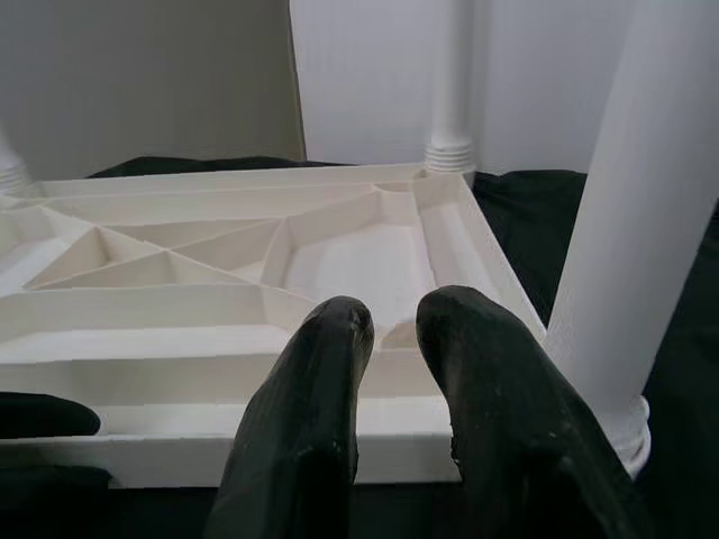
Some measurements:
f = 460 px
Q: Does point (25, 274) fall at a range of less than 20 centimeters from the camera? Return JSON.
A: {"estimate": false}
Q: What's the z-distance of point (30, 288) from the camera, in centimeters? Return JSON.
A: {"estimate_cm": 27.3}
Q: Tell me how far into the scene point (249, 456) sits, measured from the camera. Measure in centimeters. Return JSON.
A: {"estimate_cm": 6.1}
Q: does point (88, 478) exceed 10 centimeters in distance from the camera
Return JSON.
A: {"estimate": true}
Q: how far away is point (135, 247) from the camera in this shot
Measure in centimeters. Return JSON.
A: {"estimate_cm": 32.3}
